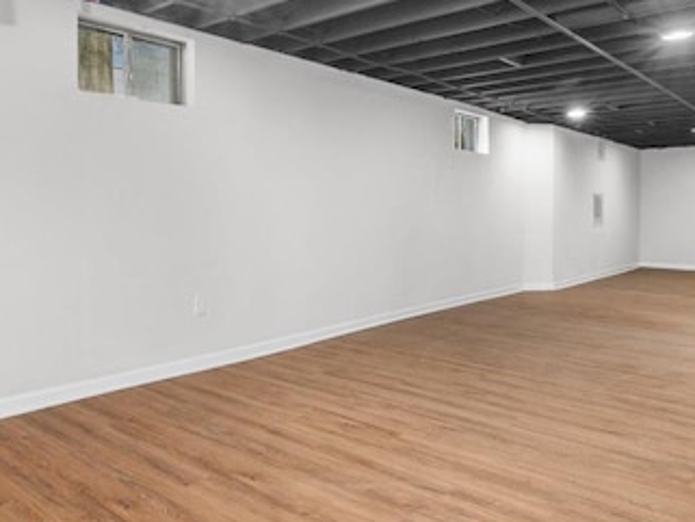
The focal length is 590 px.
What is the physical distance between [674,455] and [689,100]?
257 inches

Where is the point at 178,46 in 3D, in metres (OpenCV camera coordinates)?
(-1.35, -1.70, 4.43)

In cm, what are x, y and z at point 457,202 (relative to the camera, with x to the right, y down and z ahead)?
(136, -78, 784)

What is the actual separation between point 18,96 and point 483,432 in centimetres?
340

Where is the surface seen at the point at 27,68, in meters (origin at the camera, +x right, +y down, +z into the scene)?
(-2.00, -1.20, 3.37)

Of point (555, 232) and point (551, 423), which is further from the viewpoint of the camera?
point (555, 232)

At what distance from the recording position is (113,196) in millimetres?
3919

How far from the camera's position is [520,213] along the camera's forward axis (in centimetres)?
948

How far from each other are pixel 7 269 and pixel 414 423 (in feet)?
8.58

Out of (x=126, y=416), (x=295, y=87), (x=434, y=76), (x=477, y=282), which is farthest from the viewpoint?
(x=477, y=282)

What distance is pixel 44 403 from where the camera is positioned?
3.58 m

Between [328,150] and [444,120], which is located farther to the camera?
[444,120]

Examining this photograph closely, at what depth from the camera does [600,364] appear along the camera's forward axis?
5206 mm

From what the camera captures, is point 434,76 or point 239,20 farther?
point 434,76

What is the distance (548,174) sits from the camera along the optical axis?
9.50 m

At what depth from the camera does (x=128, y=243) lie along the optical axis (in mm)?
4042

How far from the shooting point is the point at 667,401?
4250mm

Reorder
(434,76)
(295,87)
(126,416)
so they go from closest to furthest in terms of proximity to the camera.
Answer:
1. (126,416)
2. (295,87)
3. (434,76)

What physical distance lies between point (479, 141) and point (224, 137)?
4943 mm

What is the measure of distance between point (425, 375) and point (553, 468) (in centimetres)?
167

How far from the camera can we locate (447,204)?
25.0ft

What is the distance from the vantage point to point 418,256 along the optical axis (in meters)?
7.19

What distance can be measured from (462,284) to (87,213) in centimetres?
541
